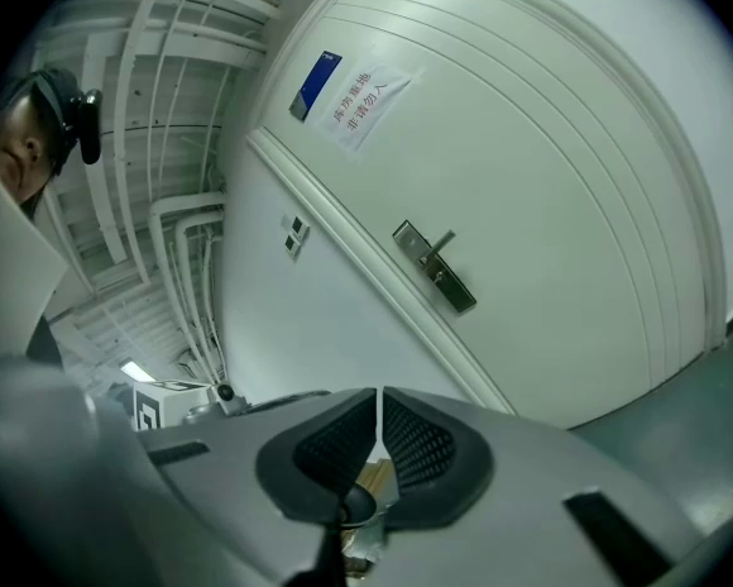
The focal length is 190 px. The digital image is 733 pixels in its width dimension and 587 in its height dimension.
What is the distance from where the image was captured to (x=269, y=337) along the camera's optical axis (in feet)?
4.656

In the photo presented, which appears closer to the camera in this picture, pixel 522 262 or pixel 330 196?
pixel 522 262

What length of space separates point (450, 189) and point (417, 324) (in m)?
0.441

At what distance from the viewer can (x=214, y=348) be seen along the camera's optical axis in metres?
2.661

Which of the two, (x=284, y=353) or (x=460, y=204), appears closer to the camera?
(x=460, y=204)

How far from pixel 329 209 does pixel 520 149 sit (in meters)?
0.614

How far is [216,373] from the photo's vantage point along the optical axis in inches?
129.22

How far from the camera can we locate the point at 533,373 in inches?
19.29

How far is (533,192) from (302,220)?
0.799 meters

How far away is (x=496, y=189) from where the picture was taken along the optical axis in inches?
15.22

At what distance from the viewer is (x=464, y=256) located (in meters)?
0.497

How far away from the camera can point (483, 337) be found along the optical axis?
55.3 centimetres

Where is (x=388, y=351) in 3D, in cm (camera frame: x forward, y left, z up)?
(79.5, -9.3, -24.7)

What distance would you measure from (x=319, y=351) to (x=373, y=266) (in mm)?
685

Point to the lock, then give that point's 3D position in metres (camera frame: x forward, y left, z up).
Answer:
(436, 266), at (0.542, -0.208, 0.082)

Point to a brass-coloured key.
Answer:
[369,482]

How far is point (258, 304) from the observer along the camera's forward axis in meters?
1.308

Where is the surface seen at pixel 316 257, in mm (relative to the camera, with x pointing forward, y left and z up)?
(807, 215, 155)

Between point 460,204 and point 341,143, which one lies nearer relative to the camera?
point 460,204
